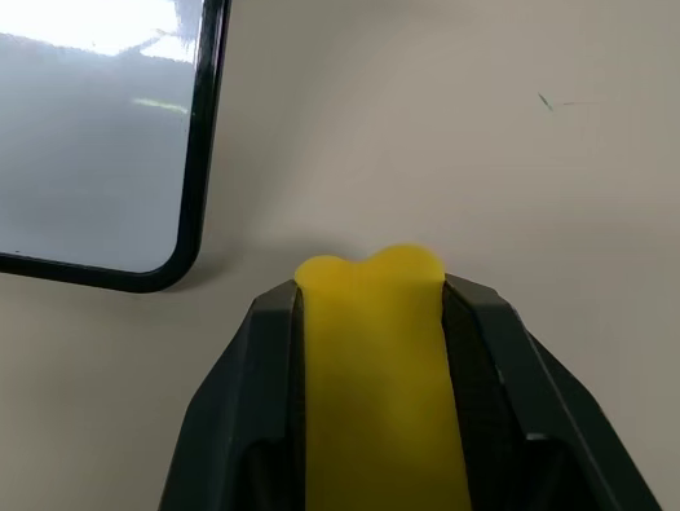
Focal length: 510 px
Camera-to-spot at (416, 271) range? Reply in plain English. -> It's 9.5 cm away.
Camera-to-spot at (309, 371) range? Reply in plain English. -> It's 8.6 cm away.
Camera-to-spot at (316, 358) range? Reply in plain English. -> It's 8.7 cm away.
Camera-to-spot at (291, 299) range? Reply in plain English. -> It's 8.5 cm away.
